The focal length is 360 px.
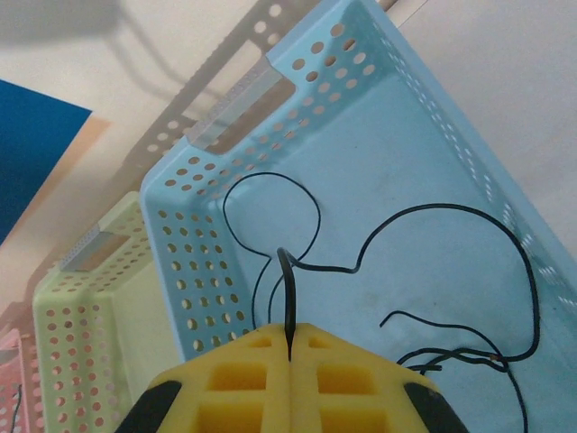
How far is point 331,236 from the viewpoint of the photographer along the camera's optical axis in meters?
0.267

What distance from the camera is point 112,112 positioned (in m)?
0.257

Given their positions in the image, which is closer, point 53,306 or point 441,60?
point 441,60

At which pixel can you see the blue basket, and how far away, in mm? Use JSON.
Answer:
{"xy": [195, 271], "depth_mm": 271}

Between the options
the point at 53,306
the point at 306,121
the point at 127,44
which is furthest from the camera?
the point at 53,306

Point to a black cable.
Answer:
(297, 261)

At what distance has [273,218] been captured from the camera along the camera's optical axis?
0.298 m

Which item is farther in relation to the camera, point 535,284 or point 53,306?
point 53,306

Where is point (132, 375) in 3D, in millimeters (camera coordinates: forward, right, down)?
(386, -169, 175)

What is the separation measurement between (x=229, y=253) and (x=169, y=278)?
6.9cm

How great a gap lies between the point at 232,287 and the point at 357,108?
0.172m

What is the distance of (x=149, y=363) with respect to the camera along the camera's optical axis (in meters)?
0.373

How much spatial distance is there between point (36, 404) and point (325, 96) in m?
0.408

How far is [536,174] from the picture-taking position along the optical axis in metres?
0.201

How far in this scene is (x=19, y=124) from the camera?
23.4cm

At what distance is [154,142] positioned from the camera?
0.984ft

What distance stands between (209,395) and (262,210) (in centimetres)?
24.7

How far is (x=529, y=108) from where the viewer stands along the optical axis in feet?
0.680

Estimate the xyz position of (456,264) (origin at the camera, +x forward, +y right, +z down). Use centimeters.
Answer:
(21.6, 10.4, 3.0)
